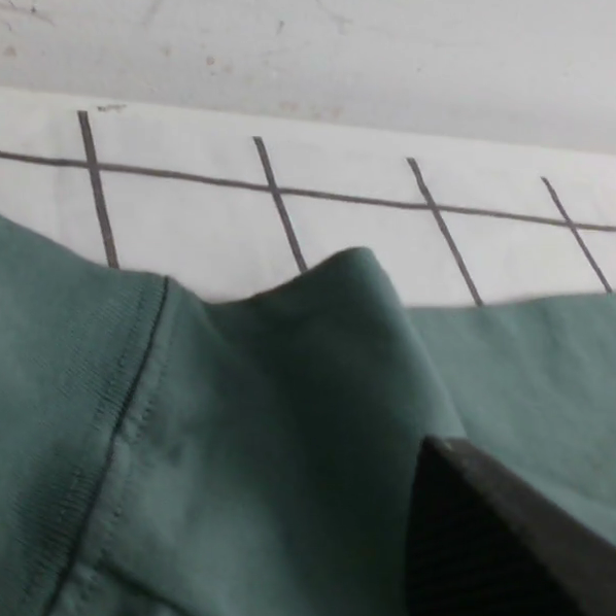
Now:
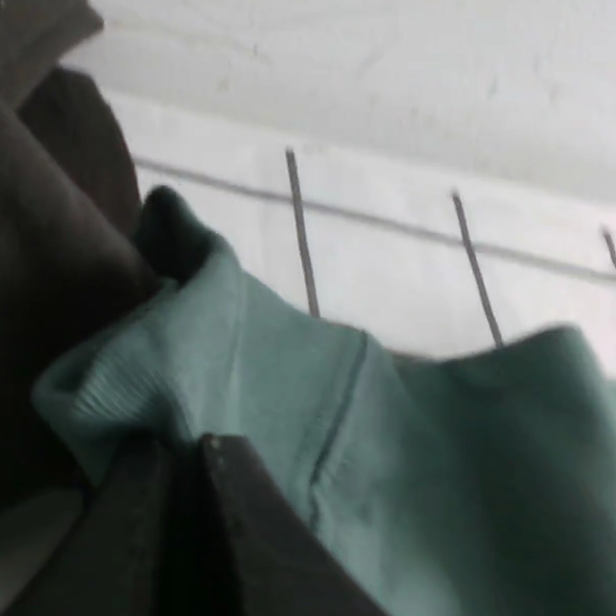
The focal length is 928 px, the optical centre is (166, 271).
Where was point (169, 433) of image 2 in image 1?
moved
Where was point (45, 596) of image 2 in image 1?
on the gripper
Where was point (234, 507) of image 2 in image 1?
on the gripper
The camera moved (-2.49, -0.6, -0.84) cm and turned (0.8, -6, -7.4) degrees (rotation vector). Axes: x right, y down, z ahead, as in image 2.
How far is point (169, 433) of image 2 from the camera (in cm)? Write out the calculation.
In image 1: it moved, so can't triangulate
Estimated depth ≈ 11.3 cm
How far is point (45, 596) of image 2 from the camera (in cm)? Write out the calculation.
In image 1: it moves with the camera, so can't triangulate
Estimated depth ≈ 7.9 cm
